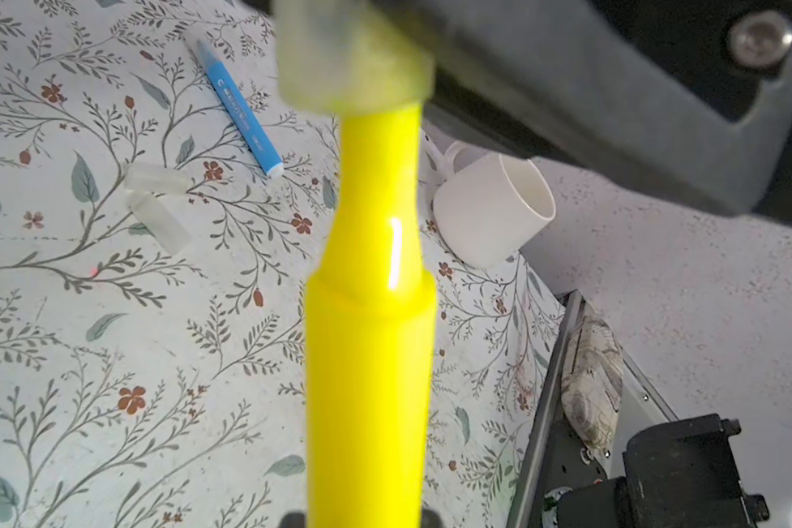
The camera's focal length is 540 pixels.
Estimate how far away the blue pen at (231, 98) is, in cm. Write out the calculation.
Real span ≈ 12.2 cm
Opposite edges: (193, 34), (277, 174)
Span in pixels = sqrt((277 - 193)^2 + (174 - 34)^2) = 163 px
Depth = focal length * real span / span in pixels = 540 * 12.2 / 163 = 40.4 cm
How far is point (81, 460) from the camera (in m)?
0.239
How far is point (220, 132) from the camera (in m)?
0.391
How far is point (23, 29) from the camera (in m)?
0.327
